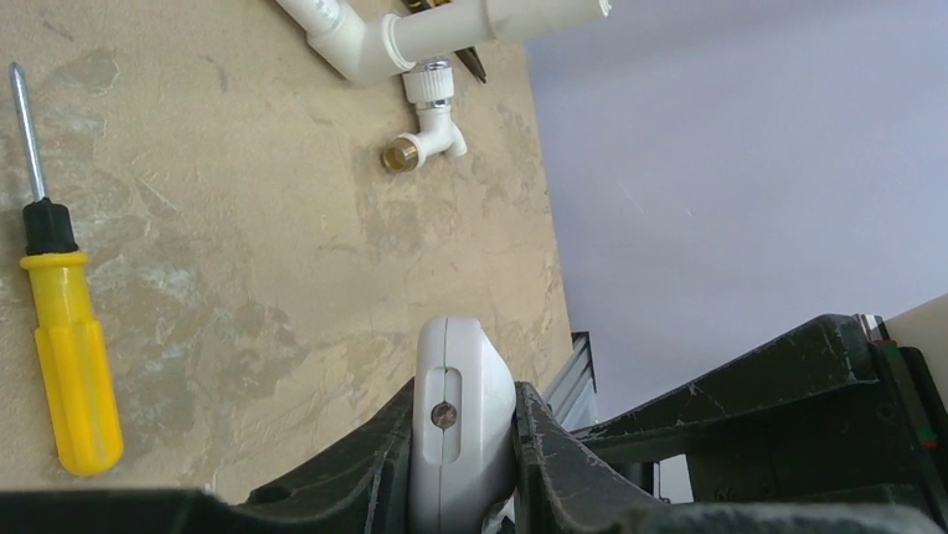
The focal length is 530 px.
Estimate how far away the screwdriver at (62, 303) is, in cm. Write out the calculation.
Real size ≈ 14.7 cm
Endpoints: (14, 64), (96, 473)
Size in the image = √((96 - 14)² + (473 - 64)²) = 417 px
Depth = focal length × real size / size in the image = 530 × 14.7 / 417 = 18.7 cm
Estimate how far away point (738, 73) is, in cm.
63.3
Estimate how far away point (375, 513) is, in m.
0.074
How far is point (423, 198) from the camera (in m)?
0.432
